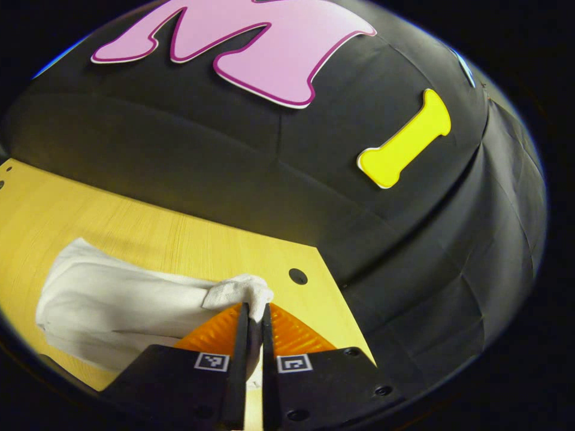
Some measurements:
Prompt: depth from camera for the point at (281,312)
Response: 4.5 inches

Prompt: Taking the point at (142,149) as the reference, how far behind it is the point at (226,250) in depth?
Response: 6.6 inches

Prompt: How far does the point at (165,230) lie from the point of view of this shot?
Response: 12.8 inches

